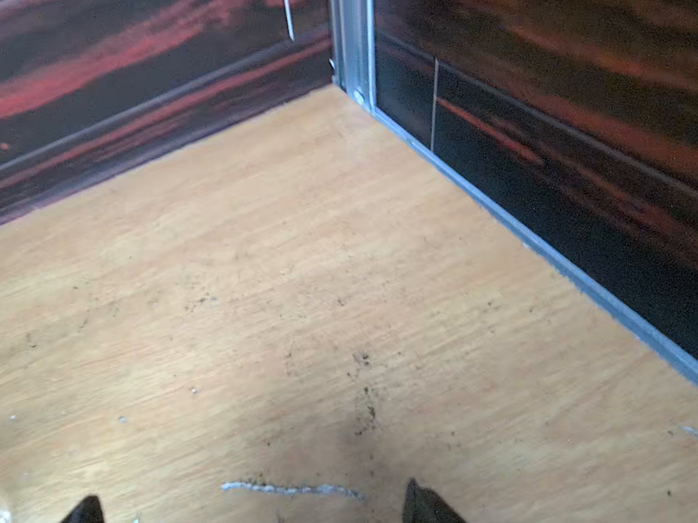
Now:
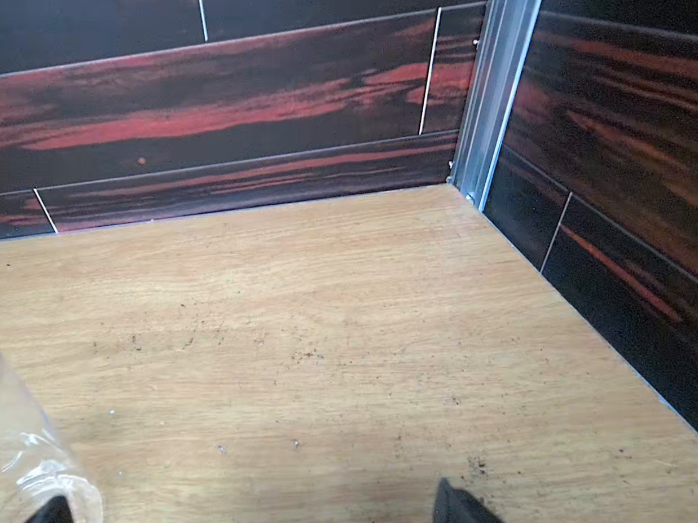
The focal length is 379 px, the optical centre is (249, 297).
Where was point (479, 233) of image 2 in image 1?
[360, 128]
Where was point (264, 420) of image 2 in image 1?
[163, 377]
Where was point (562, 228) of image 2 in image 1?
[438, 100]
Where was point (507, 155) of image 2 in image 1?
[380, 38]
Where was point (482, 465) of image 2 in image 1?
[366, 356]
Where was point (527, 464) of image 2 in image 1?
[407, 343]
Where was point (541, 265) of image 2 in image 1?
[431, 144]
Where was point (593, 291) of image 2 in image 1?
[473, 155]
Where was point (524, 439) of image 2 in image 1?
[403, 320]
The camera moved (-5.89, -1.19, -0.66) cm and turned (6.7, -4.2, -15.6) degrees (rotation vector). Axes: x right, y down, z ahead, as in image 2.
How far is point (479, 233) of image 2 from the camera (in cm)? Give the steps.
In image 1: (360, 128)
Lens distortion: small, but non-square pixels can throw off triangulation
Depth by eye ≈ 35.1 cm
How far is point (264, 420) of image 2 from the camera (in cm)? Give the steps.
In image 1: (163, 377)
Lens distortion: small, but non-square pixels can throw off triangulation
Depth by eye ≈ 23.3 cm
